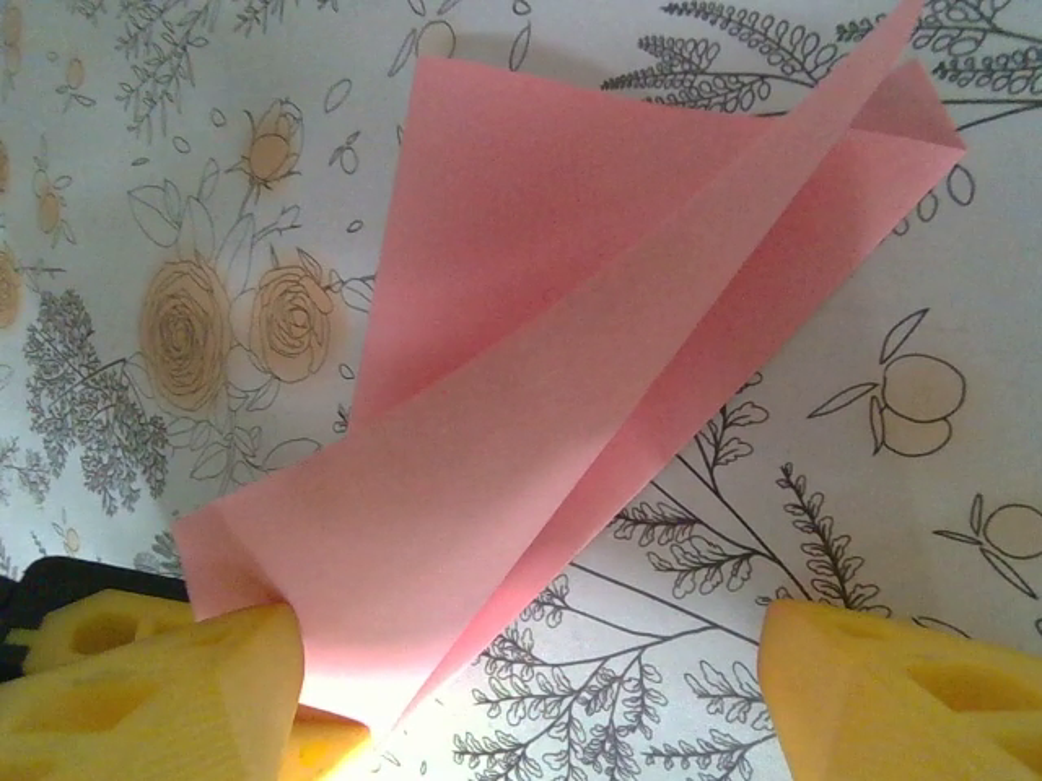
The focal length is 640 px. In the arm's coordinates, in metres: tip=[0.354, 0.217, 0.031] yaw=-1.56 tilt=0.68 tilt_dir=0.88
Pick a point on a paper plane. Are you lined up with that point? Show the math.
Paper plane: pixel (650, 342)
Spot straight below the gripper: (587, 595)
Offset right in the picture: about 0.016 m
Offset up in the picture: about 0.042 m
Picture right, in the arm's axes = (cos(yaw), sin(yaw)) = (cos(-1.56), sin(-1.56)) = (0.011, -1.000)
Picture up, in the arm's axes = (-sin(yaw), cos(yaw)) = (1.000, 0.011)
Move = offset right * picture right + offset up * picture up = 0.016 * (0.011, -1.000) + 0.042 * (1.000, 0.011) = (0.042, -0.016) m
New position = tip + move = (0.354, 0.217) + (0.042, -0.016) = (0.396, 0.201) m
Length of the move = sqrt(0.042^2 + (-0.016)^2) = 0.045 m
Lined up (within 0.02 m)? 0.045 >= 0.02, so no
